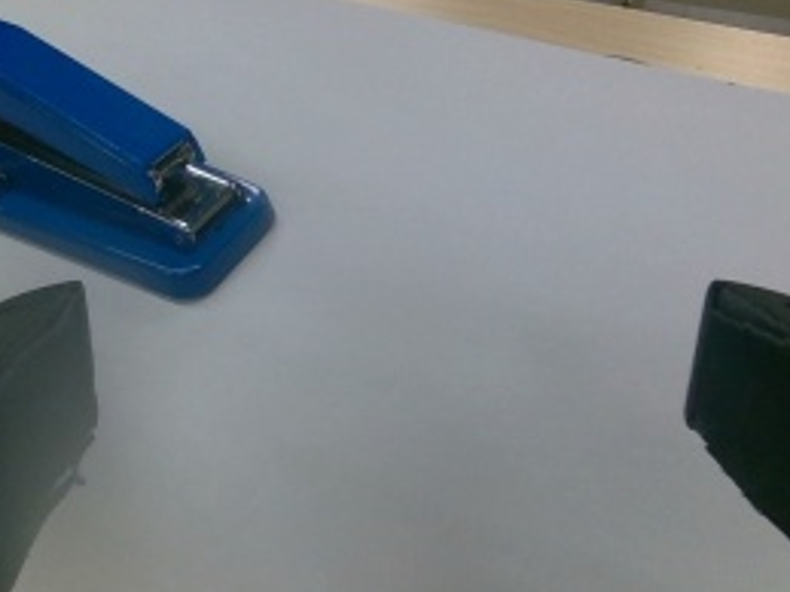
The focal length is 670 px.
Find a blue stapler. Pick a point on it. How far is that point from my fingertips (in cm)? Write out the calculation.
Where the fingertips would meet: at (384, 303), depth ≈ 11.2 cm
Blue stapler: at (56, 157), depth ≈ 21.7 cm
Ahead = object depth - fingertip depth = 21.7 - 11.2 = 10.5 cm
Right of the fingertips ≈ -9.9 cm
Down from the fingertips ≈ -4.2 cm
Straight-line distance = √(ahead² + right² + down²) = √(10.5² + (-9.9)² + (-4.2)²) = 15.0 cm
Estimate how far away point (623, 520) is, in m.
0.150
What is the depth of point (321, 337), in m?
0.190
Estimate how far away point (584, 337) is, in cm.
18.7
